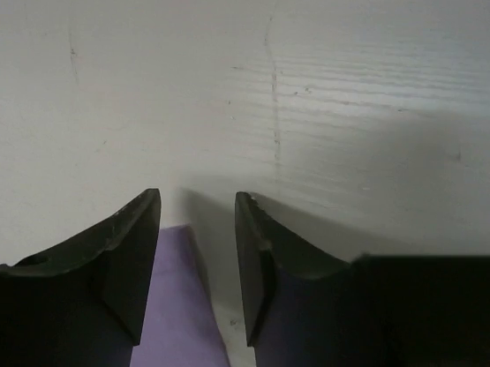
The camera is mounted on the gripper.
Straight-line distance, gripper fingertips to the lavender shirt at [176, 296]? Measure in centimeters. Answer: 5.3 centimeters.
